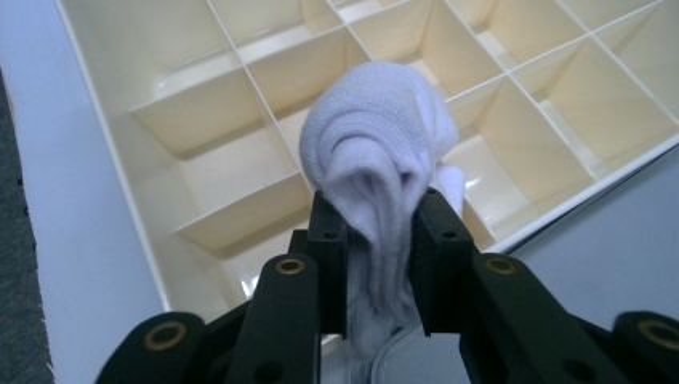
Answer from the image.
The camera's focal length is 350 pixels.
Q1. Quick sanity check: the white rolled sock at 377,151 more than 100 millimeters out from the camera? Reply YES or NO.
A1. NO

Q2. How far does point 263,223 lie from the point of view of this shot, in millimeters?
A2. 180 millimeters

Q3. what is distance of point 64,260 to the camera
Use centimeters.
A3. 18.2 centimeters

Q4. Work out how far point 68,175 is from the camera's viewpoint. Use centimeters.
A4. 19.8 centimeters

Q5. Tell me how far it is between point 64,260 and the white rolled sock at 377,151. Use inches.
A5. 7.4 inches

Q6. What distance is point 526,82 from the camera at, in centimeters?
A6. 19.6 centimeters

